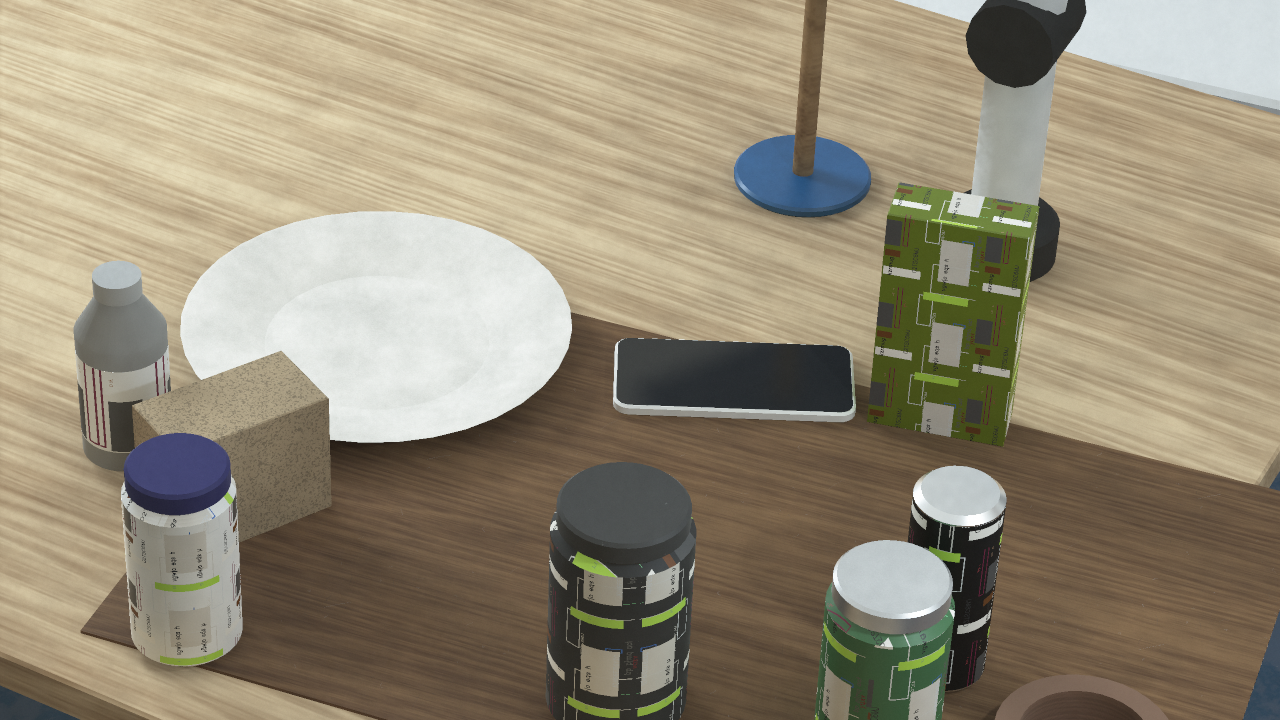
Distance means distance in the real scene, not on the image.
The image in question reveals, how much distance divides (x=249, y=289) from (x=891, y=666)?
23.82 inches

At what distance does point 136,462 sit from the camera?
1886mm

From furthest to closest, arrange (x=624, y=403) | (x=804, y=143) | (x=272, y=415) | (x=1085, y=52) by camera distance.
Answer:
(x=1085, y=52), (x=804, y=143), (x=624, y=403), (x=272, y=415)

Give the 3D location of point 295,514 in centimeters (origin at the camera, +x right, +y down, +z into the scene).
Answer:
(-21.2, 9.5, 205.1)

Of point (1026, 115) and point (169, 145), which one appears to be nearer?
point (1026, 115)

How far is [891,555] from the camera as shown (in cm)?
184.8

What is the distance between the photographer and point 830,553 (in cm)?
204.8

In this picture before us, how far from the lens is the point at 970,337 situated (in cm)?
209.4

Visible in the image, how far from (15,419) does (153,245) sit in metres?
0.208

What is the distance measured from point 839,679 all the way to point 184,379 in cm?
54.3

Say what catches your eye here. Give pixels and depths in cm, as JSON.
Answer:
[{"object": "box", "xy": [255, 436], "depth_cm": 199.5}, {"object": "phone", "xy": [734, 380], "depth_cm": 217.1}]

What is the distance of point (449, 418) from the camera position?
211.8 centimetres

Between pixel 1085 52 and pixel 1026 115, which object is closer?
pixel 1026 115

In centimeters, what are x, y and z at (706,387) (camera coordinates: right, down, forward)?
(4.3, 1.8, 216.4)

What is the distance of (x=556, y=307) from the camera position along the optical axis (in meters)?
2.211

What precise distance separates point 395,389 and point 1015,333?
401 mm

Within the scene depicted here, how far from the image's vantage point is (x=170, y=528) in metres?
1.873

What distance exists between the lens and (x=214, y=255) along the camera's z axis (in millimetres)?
2280
